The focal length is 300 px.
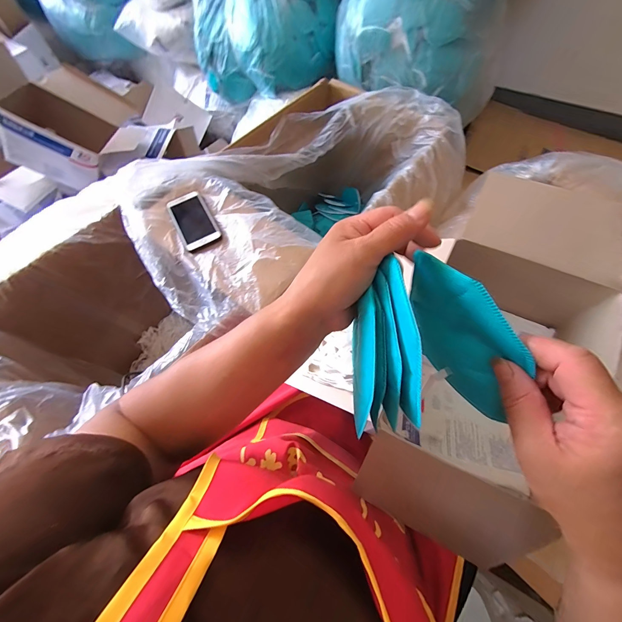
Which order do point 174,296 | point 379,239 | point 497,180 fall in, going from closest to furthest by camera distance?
point 379,239 → point 497,180 → point 174,296

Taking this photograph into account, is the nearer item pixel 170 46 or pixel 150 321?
pixel 150 321

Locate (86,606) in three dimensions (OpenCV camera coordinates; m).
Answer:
(-0.099, 0.131, 0.132)

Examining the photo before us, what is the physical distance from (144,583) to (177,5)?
1.85m

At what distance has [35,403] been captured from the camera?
505mm

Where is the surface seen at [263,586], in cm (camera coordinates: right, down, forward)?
(-2.8, 16.1, 17.3)

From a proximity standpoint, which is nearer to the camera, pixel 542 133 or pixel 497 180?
pixel 497 180

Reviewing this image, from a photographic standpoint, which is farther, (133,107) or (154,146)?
(133,107)

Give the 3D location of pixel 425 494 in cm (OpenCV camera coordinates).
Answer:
(12.3, 19.7, 31.8)

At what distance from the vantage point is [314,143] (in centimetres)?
85.4

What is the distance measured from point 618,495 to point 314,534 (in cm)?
18.0

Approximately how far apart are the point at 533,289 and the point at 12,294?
0.97m

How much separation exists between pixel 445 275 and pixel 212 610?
0.24 metres

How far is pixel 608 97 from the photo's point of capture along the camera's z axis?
132.4 cm

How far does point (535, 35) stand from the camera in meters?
1.23

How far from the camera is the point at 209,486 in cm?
21.4

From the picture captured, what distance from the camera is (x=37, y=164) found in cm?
99.4

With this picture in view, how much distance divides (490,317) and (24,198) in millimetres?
1483

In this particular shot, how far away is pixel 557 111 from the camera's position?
4.614 ft

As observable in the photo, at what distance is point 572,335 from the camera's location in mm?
411

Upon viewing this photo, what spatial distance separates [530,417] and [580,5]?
1.82 m

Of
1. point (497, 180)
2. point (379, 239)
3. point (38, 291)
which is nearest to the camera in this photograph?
point (379, 239)

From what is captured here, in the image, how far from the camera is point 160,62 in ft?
5.15
